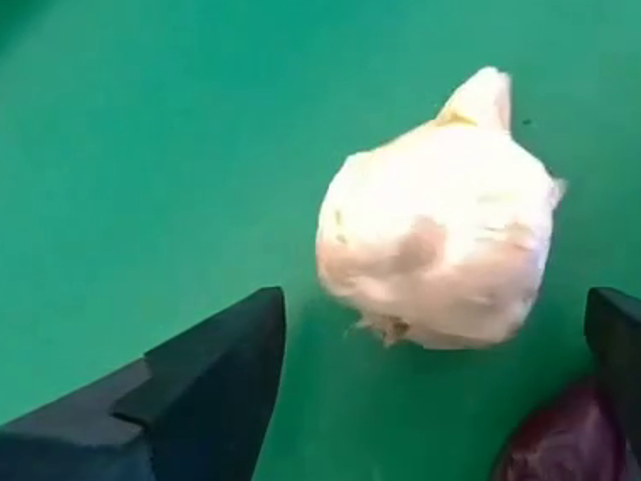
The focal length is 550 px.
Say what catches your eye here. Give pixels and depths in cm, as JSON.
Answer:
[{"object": "dark purple vegetable", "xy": [560, 461], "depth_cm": 10.0}, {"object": "whitish garlic bulb", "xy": [437, 247], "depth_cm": 9.1}]

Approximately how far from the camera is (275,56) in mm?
136

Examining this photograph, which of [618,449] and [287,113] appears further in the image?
[287,113]

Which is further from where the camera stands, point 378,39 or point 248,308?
point 378,39

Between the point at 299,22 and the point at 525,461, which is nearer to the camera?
the point at 525,461

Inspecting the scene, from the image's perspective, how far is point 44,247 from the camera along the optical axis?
0.454 feet

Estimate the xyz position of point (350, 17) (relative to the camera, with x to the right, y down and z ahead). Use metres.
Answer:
(0.007, -0.056, 0.135)

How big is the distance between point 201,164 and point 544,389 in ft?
0.309

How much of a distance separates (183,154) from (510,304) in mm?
85

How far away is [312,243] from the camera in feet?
0.419

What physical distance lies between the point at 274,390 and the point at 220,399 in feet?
0.081

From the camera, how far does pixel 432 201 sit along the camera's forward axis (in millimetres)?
93

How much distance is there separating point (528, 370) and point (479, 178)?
49mm

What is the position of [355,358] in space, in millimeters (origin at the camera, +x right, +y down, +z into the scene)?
(8, 26, 122)

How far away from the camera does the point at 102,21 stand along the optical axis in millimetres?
146

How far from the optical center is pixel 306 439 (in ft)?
0.399

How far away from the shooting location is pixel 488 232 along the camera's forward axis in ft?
0.296

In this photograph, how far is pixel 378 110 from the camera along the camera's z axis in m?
0.130
